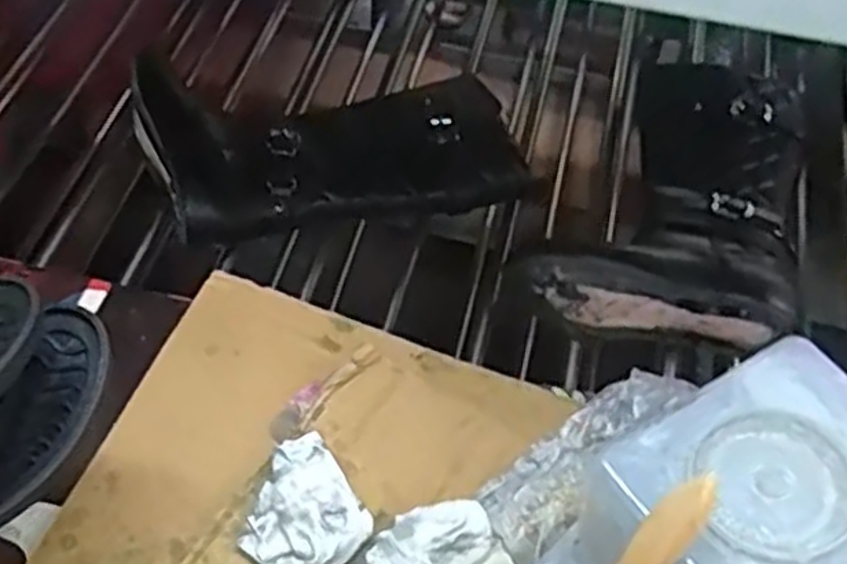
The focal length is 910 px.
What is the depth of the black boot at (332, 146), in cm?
68.4
